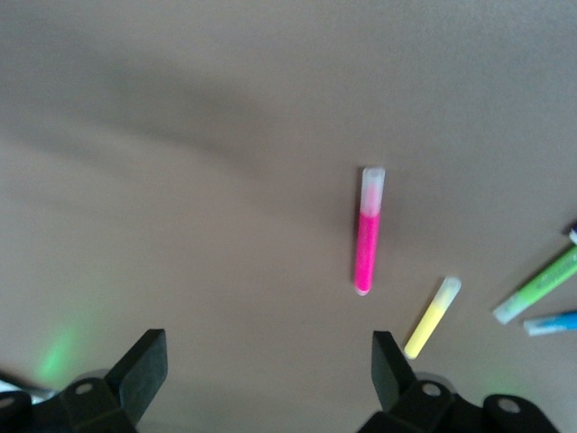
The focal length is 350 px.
Q: Which way, left or right in the image, would the blue marker at (562, 322) be shoved if the pink marker at (373, 176) were pushed straight into it?
A: right
Q: If the blue marker at (562, 322) got shoved away from the pink marker at (373, 176), would it move to the right from the camera's view?
A: yes
